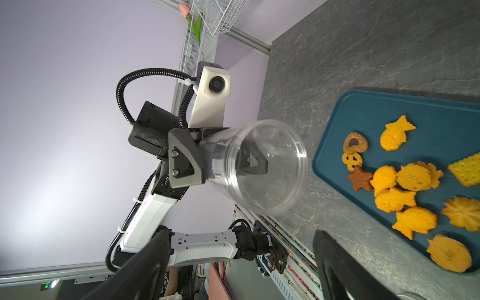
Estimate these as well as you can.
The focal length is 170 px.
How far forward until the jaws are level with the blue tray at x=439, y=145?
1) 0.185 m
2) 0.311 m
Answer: 1
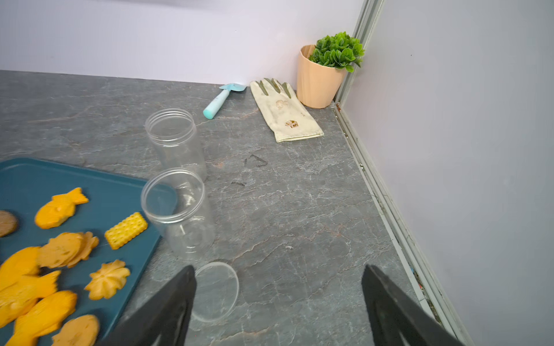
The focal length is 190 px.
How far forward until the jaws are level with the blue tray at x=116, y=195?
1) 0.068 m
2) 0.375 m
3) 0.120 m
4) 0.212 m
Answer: 4
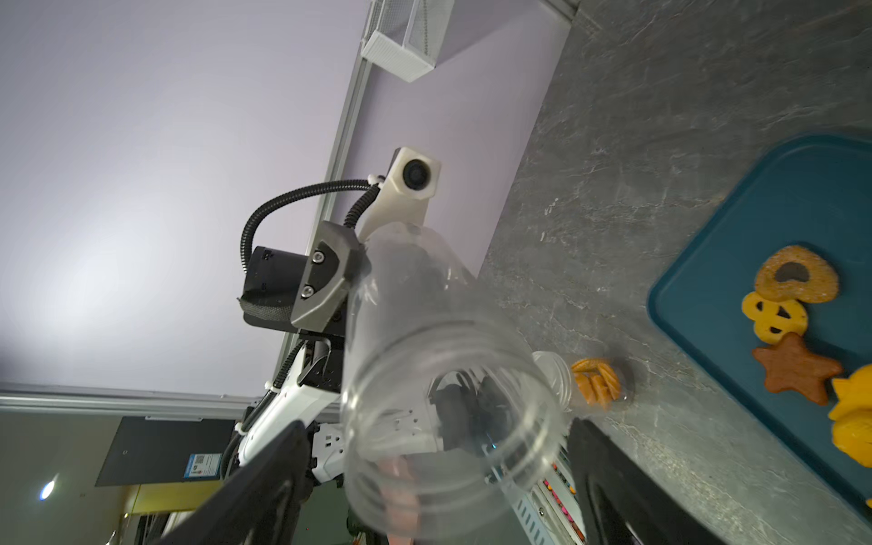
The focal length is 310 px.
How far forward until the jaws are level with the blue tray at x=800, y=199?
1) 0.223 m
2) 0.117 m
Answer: 1
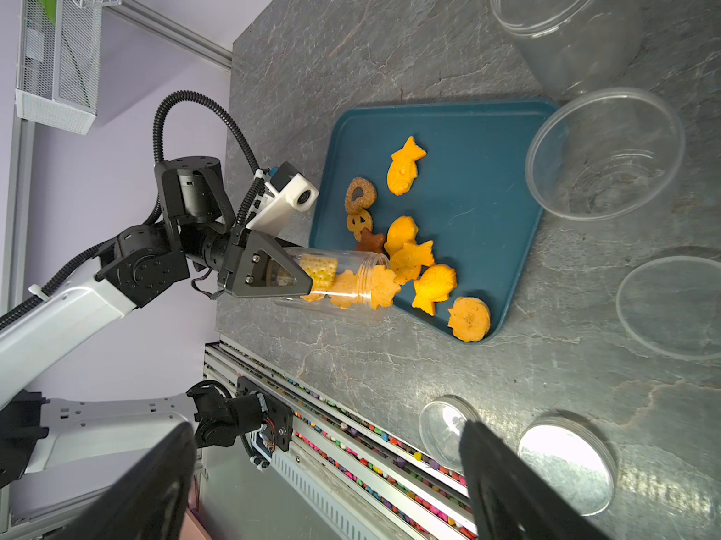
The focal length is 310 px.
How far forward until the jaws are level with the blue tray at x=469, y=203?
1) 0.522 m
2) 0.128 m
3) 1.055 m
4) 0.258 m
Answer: 4
